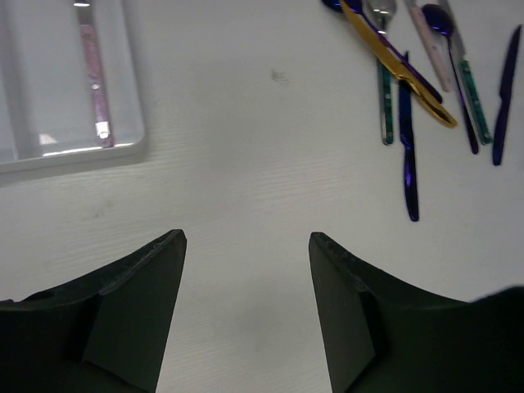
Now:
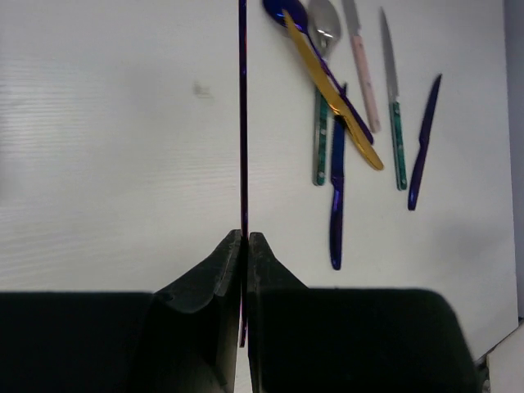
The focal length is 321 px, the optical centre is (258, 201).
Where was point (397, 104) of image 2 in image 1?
[466, 62]
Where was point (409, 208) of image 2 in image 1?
[494, 162]
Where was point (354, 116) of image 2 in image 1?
[418, 79]
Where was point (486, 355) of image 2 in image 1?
out of view
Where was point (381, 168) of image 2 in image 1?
[455, 124]
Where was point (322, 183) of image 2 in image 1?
[391, 142]
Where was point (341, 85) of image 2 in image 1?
[403, 53]
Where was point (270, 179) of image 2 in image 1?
[342, 142]
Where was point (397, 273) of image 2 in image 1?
[486, 228]
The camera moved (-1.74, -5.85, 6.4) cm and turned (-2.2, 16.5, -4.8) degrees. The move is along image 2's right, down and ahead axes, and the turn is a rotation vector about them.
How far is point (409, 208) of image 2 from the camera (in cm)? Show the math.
In image 1: (494, 162)
Lens distortion: small
Corrected for the turn = (494, 162) rotated by (2.2, -16.5, 4.8) degrees = (377, 170)
Shift in y = 170 − 208 = -38 px
Pixels from centre = 170 − 201 = -31 px
Depth = (focal length × move down − pixels from centre × move ahead) / shift = (321 × (-5.85) − (-31) × 6.4) / (-38) = (-1877.85 − (-198.4)) / (-38) = -1679.45 / (-38) = 44.2 cm
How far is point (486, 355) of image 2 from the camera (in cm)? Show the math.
In image 1: out of view, so can't triangulate
Depth by eye ≈ 56.1 cm
